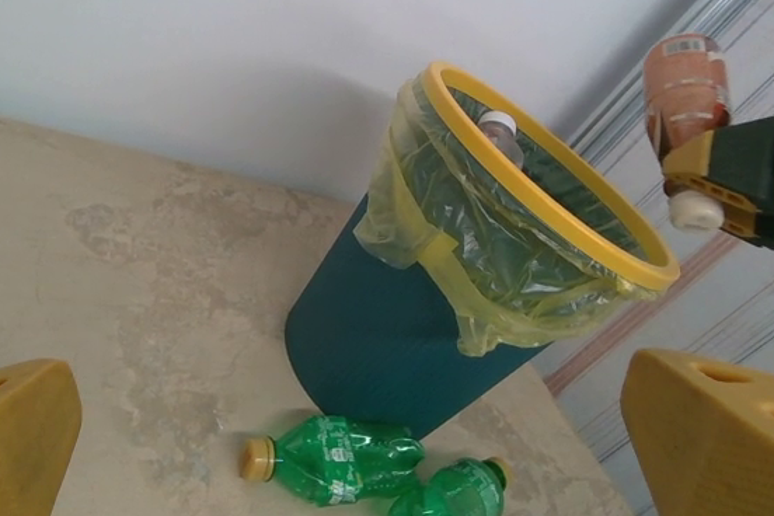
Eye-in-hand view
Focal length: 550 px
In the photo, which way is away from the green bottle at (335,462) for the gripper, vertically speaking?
up
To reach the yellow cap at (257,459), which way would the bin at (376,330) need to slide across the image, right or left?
left
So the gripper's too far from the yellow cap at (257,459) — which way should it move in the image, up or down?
down
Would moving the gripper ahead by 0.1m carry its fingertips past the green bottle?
nope
